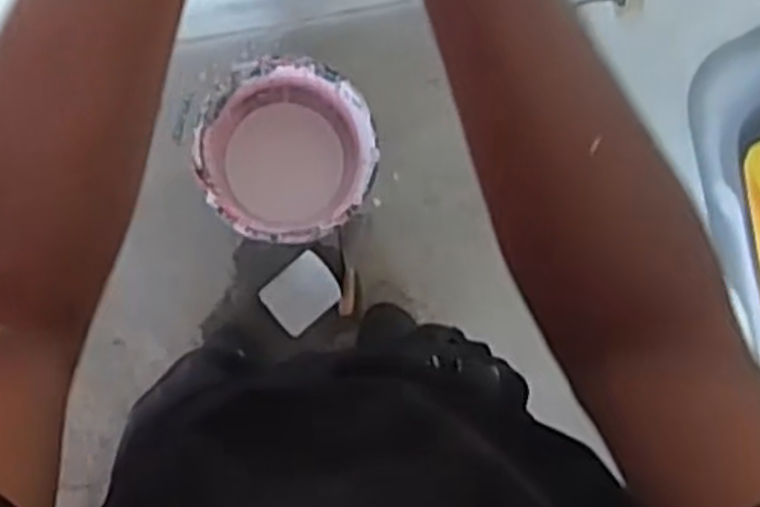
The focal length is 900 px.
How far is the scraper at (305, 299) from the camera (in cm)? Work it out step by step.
Endpoints: (274, 318), (329, 270)
Real size ≈ 12.9 cm
Size in pixels = √((329 - 274)² + (318 - 270)²) = 73 px
Depth = focal length · real size / size in pixels = 900 · 12.9 / 73 = 159.0 cm
